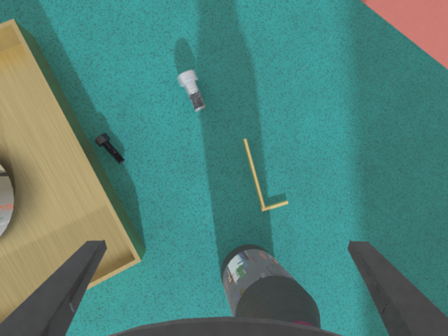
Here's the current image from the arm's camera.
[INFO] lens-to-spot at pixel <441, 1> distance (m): 0.954
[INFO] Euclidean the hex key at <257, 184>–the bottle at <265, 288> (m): 0.096
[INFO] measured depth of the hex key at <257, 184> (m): 0.234
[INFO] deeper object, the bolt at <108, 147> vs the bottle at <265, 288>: bolt
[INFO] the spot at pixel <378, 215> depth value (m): 0.253
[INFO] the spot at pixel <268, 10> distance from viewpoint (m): 0.238
